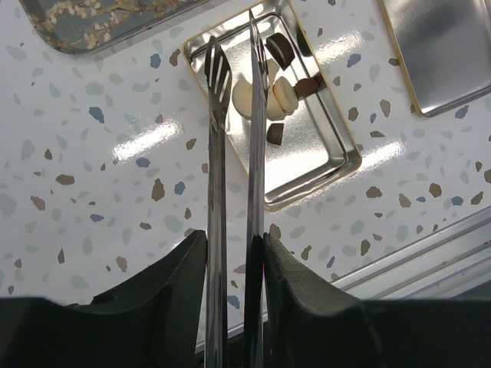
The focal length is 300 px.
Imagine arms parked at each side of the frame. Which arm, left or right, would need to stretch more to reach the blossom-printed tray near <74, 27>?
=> Right
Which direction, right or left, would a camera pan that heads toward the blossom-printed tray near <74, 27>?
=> Left
